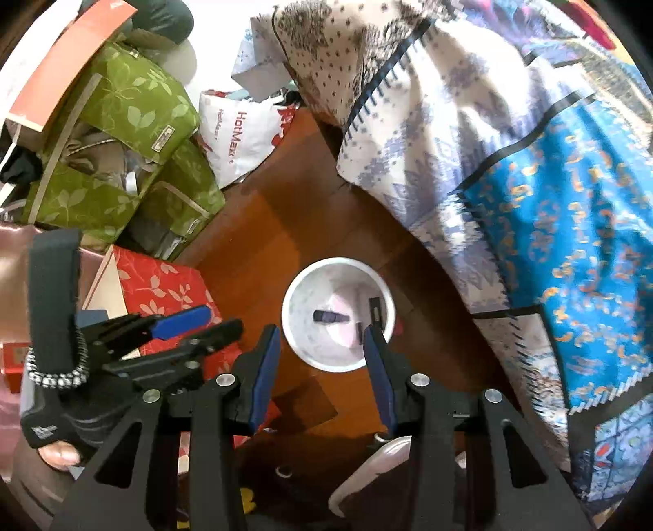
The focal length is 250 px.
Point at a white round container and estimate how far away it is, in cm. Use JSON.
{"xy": [336, 284], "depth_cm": 54.7}
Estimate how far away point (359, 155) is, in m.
0.212
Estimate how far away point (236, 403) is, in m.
0.067
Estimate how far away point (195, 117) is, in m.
0.410
